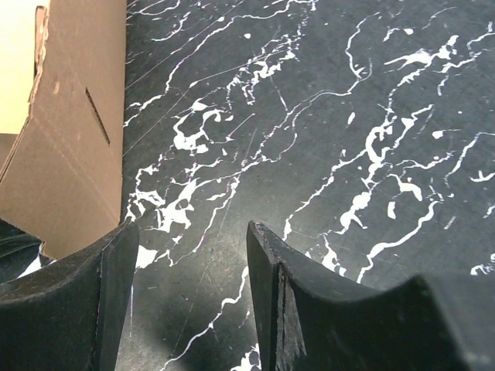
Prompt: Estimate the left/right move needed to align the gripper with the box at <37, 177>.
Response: 4.7 cm left.

